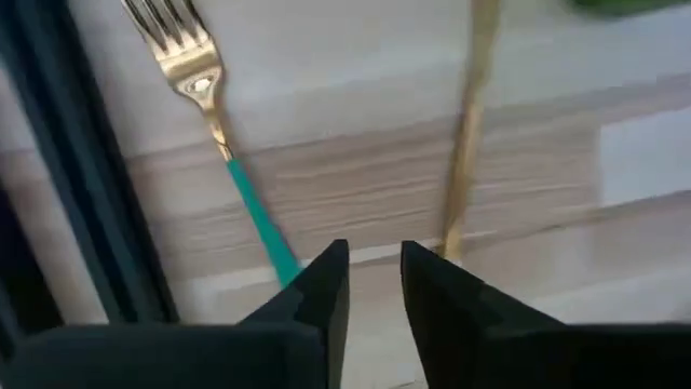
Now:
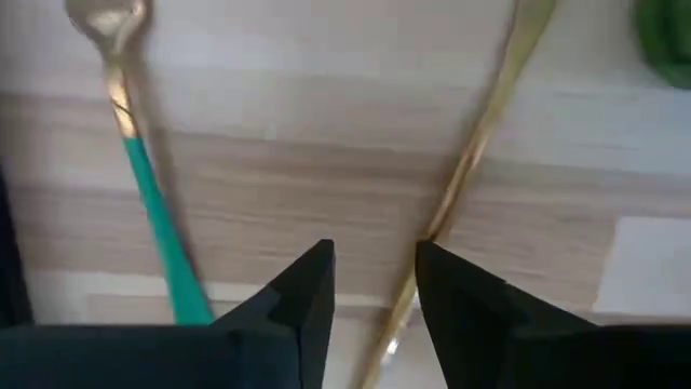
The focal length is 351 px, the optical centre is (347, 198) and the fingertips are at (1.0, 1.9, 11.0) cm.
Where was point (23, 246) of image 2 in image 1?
[164, 266]
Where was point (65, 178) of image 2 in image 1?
[187, 207]
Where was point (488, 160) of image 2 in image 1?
[487, 110]
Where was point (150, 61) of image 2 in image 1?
[231, 106]
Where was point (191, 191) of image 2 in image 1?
[278, 192]
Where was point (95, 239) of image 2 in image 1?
[215, 247]
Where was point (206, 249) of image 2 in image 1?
[296, 234]
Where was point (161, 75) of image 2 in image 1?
[243, 113]
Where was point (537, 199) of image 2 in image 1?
[532, 130]
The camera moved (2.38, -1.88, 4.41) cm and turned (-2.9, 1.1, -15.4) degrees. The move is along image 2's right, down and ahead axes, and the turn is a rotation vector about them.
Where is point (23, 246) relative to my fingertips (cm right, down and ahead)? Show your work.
Same point in image 1: (164, 266)
Lens distortion: small
With the camera's turn undone = (164, 266) rotated by (2.9, -1.1, 15.4) degrees = (147, 197)
Disparity in x = 147 - 23 = 124 px
Pixels from centre = 147 - 347 = -200 px
Depth = (focal length * move right - pixels from centre * move ahead) / disparity = (351 * 2.38 - (-200) * 4.41) / 124 = (835.38 - (-882)) / 124 = 1717.38 / 124 = 13.8 cm
Right of the camera ~ -12.9 cm
Down from the camera ~ 1.9 cm
Offset = (right, down, depth) - fingertips = (-12.9, 1.9, 13.8) - (1.0, 1.9, 11.0) = (-13.9, 0.0, 2.8) cm
If I closed now, would that point be between the fingertips? no
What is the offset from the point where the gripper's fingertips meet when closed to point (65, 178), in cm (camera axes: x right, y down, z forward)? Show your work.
Same point in image 1: (187, 207)
Lens distortion: small
With the camera's turn undone = (187, 207) rotated by (2.9, -1.1, 15.4) degrees = (184, 145)
Disparity in x = 184 - 65 = 119 px
Pixels from centre = 184 - 347 = -163 px
Depth = (focal length * move right - pixels from centre * move ahead) / disparity = (351 * 2.38 - (-163) * 4.41) / 119 = (835.38 - (-718.83)) / 119 = 1554.21 / 119 = 13.1 cm
Right of the camera ~ -10.7 cm
Down from the camera ~ -0.7 cm
Offset = (right, down, depth) - fingertips = (-10.7, -0.7, 13.1) - (1.0, 1.9, 11.0) = (-11.7, -2.6, 2.1) cm
If I closed now, would that point be between the fingertips? no
